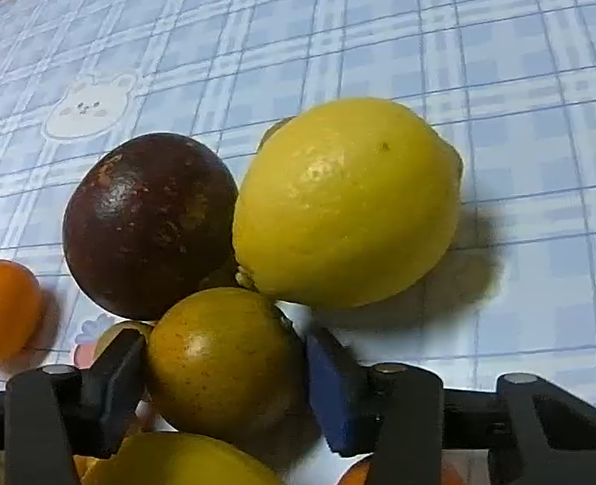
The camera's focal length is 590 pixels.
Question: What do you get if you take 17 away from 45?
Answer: Taking 17 away from 45 leaves 28.

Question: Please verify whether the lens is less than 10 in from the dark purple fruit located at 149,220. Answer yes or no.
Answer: yes

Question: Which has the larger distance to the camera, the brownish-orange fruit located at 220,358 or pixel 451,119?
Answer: pixel 451,119

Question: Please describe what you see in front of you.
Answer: Several fruits sit on a light blue and white checked cloth, including a large yellow one, a dark purplish one and some orange ones. My dark gripper reaches in from the bottom, around a brownish-orange fruit. A pale cartoon bear face is printed on the cloth.

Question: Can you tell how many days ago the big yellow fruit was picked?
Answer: No, I can't tell that.

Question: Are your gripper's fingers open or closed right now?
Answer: They are open, with a round fruit between them.

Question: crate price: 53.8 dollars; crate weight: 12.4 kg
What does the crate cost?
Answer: The crate costs 53.8 dollars.

